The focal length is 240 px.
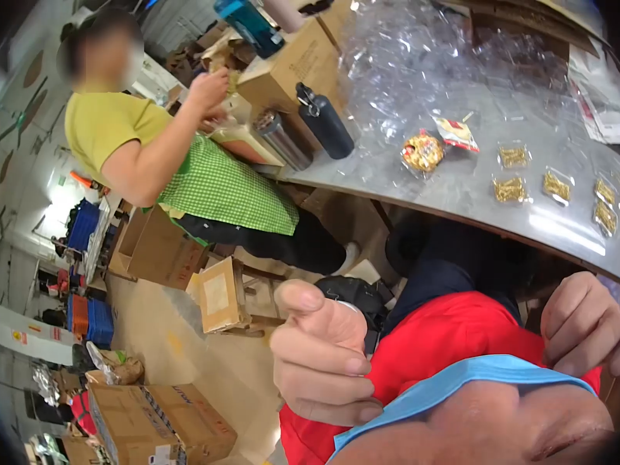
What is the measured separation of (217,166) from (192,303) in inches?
59.19

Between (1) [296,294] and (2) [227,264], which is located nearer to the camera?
(1) [296,294]

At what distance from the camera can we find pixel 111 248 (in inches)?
82.26

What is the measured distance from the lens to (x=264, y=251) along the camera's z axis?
0.752 meters

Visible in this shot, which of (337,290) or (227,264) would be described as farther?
(227,264)

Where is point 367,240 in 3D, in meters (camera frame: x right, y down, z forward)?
(0.306, 0.042, 1.251)

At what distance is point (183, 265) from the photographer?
1295 millimetres

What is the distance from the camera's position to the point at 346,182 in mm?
530

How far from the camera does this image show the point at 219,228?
2.002 feet

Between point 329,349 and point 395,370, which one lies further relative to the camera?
point 395,370

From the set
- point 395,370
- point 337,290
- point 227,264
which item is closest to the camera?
point 395,370

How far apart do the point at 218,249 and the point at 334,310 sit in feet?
5.883

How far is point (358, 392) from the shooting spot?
4.13 inches

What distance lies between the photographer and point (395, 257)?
3.546ft

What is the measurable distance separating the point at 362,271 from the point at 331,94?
527 millimetres

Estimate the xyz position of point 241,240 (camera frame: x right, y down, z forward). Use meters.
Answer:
(-0.195, 0.022, 0.659)

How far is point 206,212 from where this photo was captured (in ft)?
1.857

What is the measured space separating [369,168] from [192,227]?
0.481 meters

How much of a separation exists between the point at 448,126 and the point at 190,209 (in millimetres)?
632

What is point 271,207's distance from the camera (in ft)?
2.276

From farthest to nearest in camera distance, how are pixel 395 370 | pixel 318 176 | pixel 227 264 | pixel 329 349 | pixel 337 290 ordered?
pixel 227 264 > pixel 337 290 > pixel 318 176 > pixel 395 370 > pixel 329 349

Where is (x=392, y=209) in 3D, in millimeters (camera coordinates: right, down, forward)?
(433, -125, 1200)

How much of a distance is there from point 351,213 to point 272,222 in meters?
0.742
